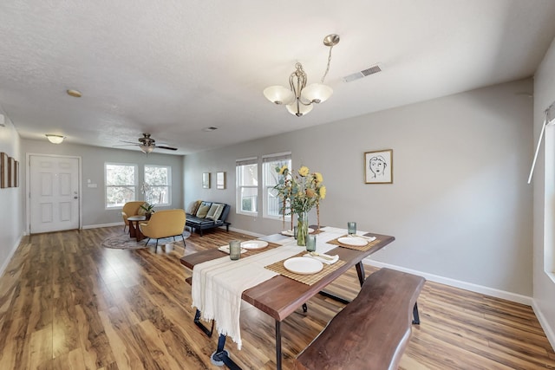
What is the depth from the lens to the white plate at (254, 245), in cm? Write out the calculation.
Edges: (241, 244), (268, 244)
True span across the line of sight ≈ 23.8 cm
Span in the image = 268 - 241 = 27 px
Focal length ≈ 220 px
Distance from the camera = focal length × true span / span in the image = 220 × 23.8 / 27 = 193.9 cm
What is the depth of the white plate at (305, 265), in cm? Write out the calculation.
Edges: (283, 263), (322, 268)
True span across the line of sight ≈ 26.9 cm
Span in the image = √((322 - 283)² + (268 - 263)²) = 39 px
Distance from the camera = focal length × true span / span in the image = 220 × 26.9 / 39 = 151.7 cm
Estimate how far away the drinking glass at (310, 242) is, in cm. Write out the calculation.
Edges: (310, 234), (310, 252)
True span across the line of sight ≈ 14.4 cm
Span in the image = 252 - 234 = 18 px
Distance from the camera = focal length × true span / span in the image = 220 × 14.4 / 18 = 176.0 cm
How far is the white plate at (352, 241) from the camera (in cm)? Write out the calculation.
Edges: (337, 239), (368, 242)
True span across the line of sight ≈ 28.7 cm
Span in the image = √((368 - 337)² + (242 - 239)²) = 31 px
Distance from the camera = focal length × true span / span in the image = 220 × 28.7 / 31 = 203.7 cm
